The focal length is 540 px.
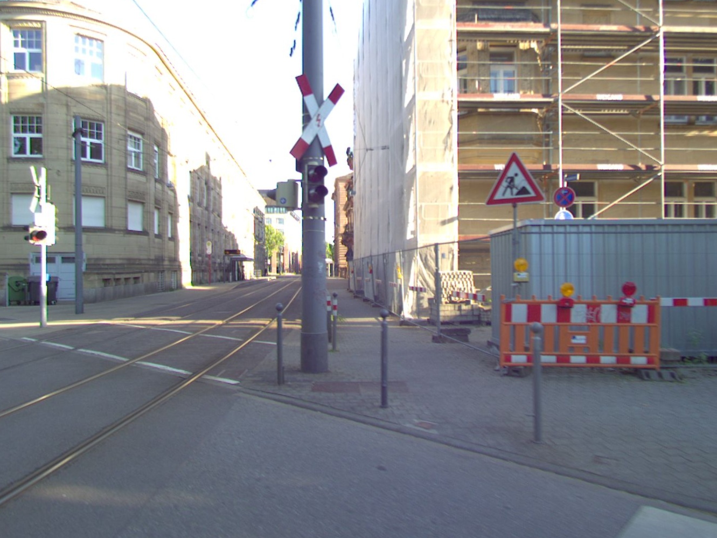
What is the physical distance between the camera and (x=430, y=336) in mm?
12733

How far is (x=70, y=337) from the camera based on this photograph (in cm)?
1260

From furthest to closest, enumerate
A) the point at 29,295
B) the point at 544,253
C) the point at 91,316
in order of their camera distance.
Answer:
1. the point at 29,295
2. the point at 91,316
3. the point at 544,253

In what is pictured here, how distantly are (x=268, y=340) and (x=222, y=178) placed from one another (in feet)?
178

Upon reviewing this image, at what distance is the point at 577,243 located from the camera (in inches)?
312

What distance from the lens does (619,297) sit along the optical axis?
8.38 meters

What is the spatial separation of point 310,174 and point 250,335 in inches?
251

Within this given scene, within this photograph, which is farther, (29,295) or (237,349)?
(29,295)

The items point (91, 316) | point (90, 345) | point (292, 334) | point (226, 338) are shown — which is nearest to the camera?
point (90, 345)

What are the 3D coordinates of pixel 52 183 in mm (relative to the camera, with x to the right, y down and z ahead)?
(-16683, -4511, 28722)

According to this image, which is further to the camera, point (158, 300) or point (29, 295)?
point (158, 300)

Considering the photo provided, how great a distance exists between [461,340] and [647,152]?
9.42 meters

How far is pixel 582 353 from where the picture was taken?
8.24m

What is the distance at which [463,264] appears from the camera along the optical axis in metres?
16.9

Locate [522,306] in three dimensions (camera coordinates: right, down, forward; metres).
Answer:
(2.24, 0.49, 7.45)

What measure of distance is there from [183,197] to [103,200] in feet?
42.5

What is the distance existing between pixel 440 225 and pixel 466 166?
99.5 inches

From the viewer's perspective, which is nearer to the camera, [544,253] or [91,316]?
[544,253]

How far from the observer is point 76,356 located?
9.61 meters

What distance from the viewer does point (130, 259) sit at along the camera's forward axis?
3179 cm

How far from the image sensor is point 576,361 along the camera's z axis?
7.50m

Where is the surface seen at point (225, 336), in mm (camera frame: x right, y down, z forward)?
(-3181, 1559, 12726)

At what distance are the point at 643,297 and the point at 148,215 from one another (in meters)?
31.6
